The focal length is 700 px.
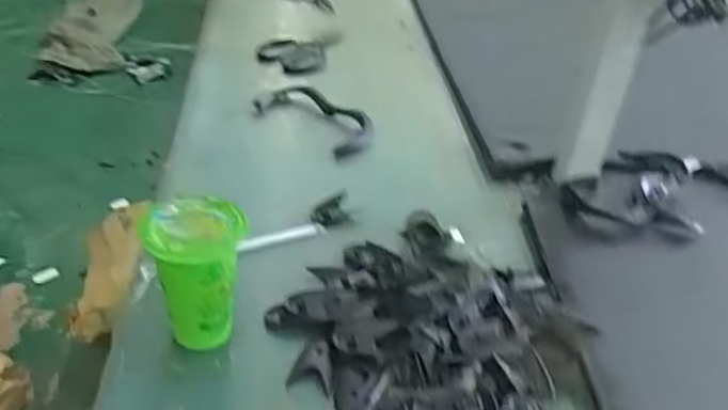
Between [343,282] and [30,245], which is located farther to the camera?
[30,245]

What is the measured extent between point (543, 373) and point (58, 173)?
1711 mm

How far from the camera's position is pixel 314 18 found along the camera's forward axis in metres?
1.312

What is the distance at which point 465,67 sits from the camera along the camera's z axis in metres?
1.732

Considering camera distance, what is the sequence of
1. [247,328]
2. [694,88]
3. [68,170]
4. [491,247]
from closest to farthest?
[247,328]
[491,247]
[694,88]
[68,170]

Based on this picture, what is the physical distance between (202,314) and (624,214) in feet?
1.667

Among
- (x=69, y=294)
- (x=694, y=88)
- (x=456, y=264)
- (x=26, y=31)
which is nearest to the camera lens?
(x=456, y=264)

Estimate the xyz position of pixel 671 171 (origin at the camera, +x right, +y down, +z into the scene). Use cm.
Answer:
(39.5, -4.3, 89.3)

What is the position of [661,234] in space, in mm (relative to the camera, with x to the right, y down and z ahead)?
(348, 34, 815)

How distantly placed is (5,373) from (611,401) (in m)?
0.943

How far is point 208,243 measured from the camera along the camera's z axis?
0.566 meters

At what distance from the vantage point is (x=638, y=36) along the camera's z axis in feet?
2.641

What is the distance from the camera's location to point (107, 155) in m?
2.029

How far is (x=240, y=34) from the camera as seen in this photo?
1.205 metres

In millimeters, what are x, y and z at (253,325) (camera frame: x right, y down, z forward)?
(-107, 116, 673)

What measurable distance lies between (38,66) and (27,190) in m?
0.567

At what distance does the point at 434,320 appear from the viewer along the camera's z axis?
0.674 meters

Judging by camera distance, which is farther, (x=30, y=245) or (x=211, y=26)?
(x=30, y=245)

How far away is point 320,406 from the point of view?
60.9 centimetres

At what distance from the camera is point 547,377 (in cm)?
64.3

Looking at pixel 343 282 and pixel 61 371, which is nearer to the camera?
pixel 343 282

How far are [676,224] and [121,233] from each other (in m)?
1.203

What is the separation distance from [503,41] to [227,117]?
90.7cm
